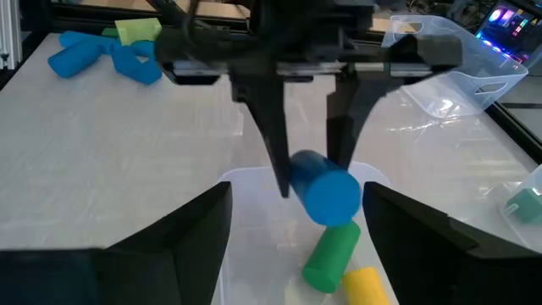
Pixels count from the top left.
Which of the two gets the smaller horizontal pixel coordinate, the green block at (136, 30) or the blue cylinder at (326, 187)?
the green block
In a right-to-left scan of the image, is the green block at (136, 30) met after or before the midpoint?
after
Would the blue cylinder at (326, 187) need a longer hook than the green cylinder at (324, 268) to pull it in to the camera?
no
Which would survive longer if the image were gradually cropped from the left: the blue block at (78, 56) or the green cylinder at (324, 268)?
the green cylinder
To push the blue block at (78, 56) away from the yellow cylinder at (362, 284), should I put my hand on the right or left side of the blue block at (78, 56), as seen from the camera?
right
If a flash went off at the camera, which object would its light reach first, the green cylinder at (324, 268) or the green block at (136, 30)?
the green cylinder
